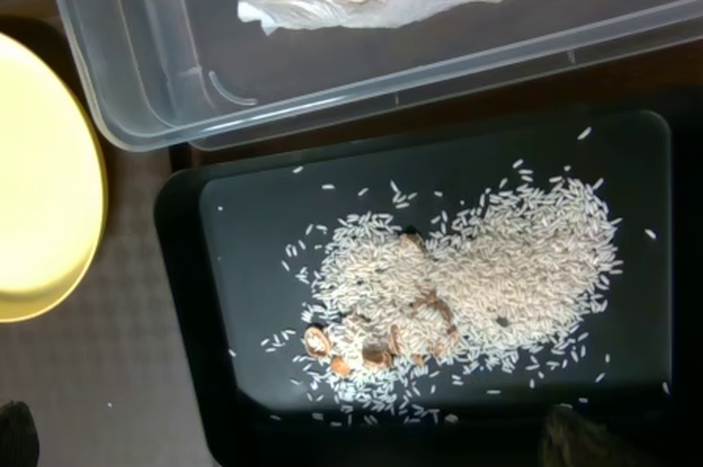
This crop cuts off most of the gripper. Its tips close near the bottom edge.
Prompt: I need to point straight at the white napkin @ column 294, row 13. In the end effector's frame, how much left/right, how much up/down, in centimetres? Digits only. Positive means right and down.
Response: 0.5, -7.9

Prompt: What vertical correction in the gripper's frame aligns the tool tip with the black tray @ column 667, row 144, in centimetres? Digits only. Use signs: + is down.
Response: -2.1

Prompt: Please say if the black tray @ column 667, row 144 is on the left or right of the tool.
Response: right

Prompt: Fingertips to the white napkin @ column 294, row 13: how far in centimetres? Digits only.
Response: 21.8

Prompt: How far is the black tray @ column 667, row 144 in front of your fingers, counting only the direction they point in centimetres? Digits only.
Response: 17.7

